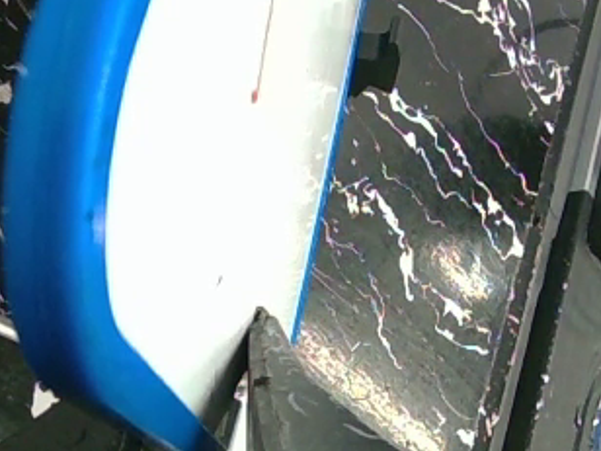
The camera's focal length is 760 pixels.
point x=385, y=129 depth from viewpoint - 34 cm
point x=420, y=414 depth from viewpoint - 33 cm
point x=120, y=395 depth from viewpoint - 6 cm
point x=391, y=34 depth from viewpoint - 29 cm
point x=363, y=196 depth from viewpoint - 32 cm
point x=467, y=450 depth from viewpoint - 35 cm
